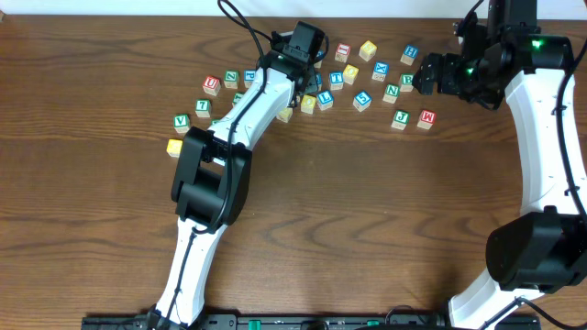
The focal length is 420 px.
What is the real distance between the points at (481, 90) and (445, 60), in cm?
7.5
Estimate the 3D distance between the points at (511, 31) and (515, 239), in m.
0.28
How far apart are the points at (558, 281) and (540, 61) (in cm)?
25.8
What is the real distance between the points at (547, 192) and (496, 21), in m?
0.28
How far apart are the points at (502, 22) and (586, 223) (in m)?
0.29
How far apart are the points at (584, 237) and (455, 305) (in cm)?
26.1
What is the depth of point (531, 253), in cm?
44.7
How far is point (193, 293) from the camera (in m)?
0.65
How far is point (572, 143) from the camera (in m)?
0.46
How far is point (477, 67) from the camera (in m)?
0.63
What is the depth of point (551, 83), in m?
0.49
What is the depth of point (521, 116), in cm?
50.8
